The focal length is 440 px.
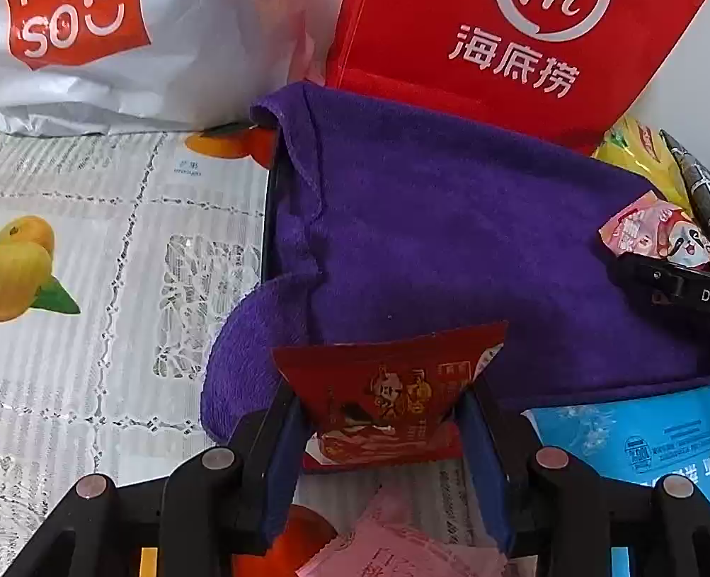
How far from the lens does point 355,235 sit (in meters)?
0.240

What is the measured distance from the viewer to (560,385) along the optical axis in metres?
0.220

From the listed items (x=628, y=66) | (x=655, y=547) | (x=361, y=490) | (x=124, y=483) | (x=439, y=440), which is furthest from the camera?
(x=628, y=66)

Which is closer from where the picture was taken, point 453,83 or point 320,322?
point 320,322

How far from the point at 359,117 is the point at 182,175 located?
0.119m

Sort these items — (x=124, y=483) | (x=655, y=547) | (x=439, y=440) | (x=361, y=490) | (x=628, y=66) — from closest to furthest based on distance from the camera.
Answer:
(x=655, y=547) → (x=439, y=440) → (x=124, y=483) → (x=361, y=490) → (x=628, y=66)

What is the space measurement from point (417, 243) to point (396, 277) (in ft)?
0.099

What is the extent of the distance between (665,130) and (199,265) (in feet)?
1.870

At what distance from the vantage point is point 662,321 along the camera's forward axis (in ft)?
0.887

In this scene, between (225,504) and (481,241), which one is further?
(481,241)

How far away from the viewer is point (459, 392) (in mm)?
99

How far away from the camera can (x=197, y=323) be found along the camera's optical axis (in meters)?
0.191

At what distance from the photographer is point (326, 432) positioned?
0.361 feet

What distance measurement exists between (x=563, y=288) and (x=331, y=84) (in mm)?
209

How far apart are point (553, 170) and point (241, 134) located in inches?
9.40

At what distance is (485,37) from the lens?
0.777 ft

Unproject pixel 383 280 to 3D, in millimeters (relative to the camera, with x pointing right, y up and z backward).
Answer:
(15, 4, -228)

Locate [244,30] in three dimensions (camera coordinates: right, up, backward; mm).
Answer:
(-64, 142, -207)

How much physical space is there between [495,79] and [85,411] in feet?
1.005

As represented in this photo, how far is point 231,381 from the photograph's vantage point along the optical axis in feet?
0.491

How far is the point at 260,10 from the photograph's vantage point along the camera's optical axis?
0.675 feet

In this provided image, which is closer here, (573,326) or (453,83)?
(573,326)

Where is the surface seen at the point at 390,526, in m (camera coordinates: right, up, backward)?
(0.012, -0.087, -0.141)
